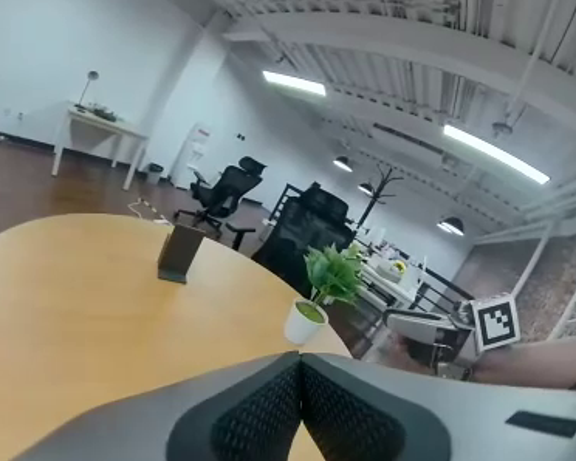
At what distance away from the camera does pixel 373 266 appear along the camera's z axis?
2132 mm

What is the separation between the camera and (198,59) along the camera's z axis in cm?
309.1

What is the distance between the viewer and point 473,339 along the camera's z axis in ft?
0.791

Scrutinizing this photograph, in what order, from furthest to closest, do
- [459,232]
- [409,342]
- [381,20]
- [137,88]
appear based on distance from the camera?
1. [459,232]
2. [137,88]
3. [381,20]
4. [409,342]

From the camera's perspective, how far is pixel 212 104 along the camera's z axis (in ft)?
13.116

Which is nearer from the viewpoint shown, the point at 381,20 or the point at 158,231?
the point at 158,231

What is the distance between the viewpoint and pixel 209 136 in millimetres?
4008

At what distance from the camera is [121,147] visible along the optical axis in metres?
3.139

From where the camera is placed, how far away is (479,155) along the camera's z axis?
2917 mm

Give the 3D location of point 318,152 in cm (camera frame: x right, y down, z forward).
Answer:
(75.3, -198.7, 570.4)

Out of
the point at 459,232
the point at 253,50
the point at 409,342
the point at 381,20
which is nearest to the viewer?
the point at 409,342

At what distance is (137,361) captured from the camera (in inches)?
13.55

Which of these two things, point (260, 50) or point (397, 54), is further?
point (260, 50)

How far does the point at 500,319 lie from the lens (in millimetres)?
231

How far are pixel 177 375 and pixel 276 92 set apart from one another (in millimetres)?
5649

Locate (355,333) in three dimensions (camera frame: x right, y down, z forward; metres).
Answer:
(0.761, 1.181, 2.471)

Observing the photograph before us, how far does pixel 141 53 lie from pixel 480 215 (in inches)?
286.92

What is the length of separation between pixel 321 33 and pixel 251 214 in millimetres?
3509

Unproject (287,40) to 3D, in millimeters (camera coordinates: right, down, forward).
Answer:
(-32, -2511, 2591)

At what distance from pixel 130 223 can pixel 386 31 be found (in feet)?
8.605

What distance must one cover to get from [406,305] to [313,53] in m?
3.792

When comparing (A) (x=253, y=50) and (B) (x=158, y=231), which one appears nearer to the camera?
(B) (x=158, y=231)

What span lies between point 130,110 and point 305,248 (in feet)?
11.529
